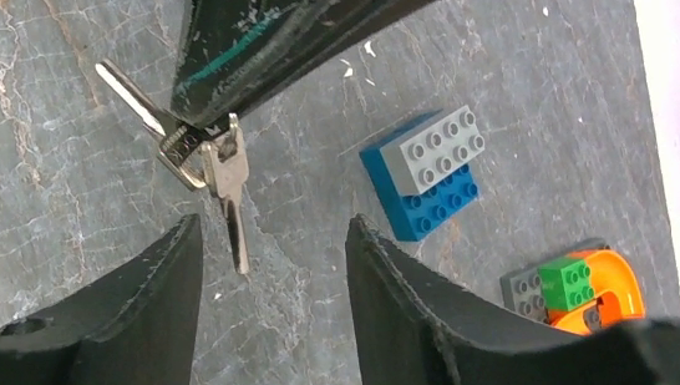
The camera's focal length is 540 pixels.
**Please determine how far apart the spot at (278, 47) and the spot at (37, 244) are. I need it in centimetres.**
18.0cm

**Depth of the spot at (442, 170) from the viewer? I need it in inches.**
12.8in

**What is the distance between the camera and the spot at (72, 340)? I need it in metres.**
0.062m

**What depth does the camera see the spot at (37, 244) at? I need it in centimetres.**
23.2cm

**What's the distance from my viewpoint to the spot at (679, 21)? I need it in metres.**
0.559m

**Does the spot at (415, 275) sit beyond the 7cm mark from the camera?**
yes

